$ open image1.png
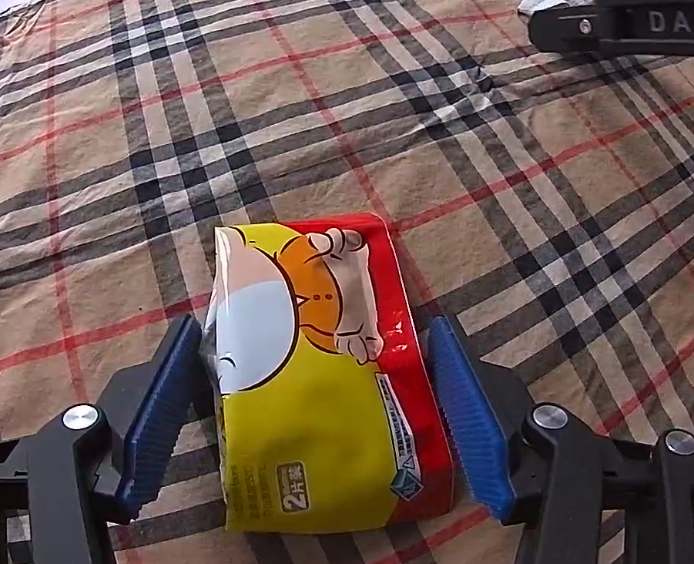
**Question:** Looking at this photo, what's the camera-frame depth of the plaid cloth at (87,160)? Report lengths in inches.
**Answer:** about 5.8 inches

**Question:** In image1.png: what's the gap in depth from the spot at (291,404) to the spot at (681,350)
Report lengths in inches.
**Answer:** about 1.2 inches

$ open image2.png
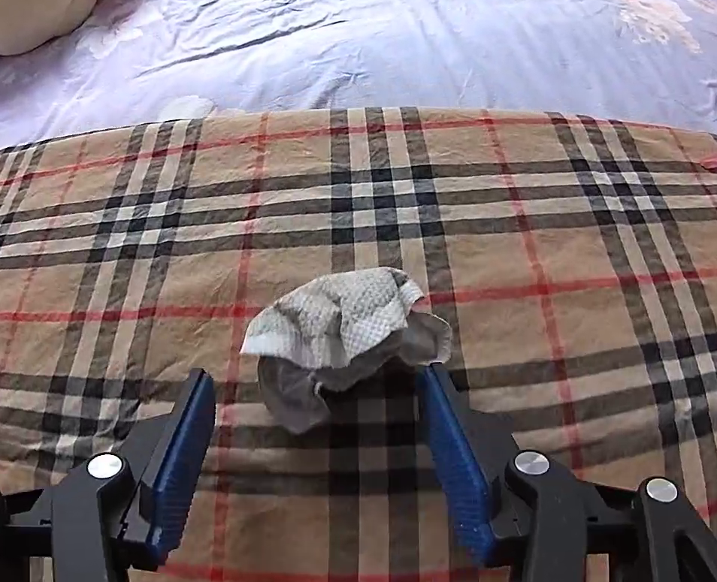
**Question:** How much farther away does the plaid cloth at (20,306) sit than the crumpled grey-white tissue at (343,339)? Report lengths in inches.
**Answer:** about 1.5 inches

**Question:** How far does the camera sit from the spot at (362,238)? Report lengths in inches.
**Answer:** about 6.4 inches

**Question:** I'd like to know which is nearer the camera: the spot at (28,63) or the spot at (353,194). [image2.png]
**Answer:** the spot at (353,194)

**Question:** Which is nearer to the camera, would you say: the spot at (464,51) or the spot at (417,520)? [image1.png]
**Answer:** the spot at (417,520)

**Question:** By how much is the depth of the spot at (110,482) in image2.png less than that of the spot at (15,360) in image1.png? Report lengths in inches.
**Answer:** 1.9 inches

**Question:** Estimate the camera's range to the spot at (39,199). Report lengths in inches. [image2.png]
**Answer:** about 7.4 inches

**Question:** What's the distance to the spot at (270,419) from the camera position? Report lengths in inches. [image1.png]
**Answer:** about 4.0 inches

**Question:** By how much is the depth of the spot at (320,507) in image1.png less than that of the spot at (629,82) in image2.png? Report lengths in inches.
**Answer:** 17.6 inches

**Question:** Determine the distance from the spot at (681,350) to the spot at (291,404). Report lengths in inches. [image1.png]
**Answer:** about 5.2 inches

